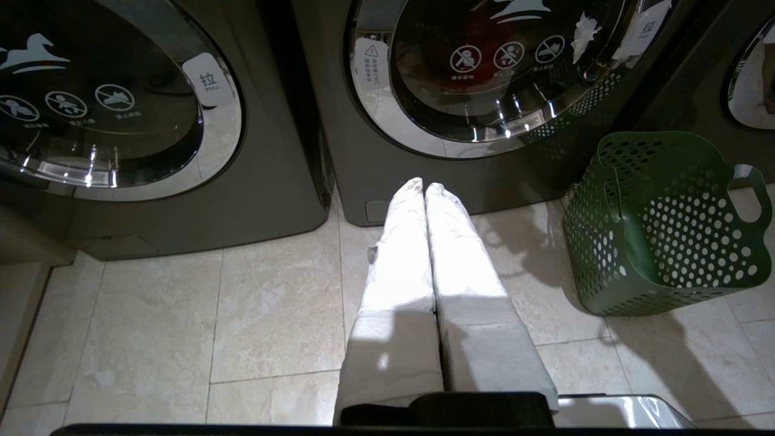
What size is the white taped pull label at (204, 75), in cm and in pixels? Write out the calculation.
Actual size ≈ 8.9 cm
Opposite edges: (195, 57), (221, 105)
Size in the image = √((221 - 195)² + (105 - 57)²) = 55 px
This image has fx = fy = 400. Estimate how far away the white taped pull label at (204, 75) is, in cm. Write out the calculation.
Distance from the camera = focal length × actual size / size in the image = 400 × 8.9 / 55 = 64.7 cm
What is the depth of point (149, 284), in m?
1.100
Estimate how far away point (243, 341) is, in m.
1.011
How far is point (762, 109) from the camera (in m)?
0.826
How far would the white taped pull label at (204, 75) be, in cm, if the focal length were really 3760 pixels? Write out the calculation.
Distance from the camera = focal length × actual size / size in the image = 3760 × 8.9 / 55 = 608.4 cm
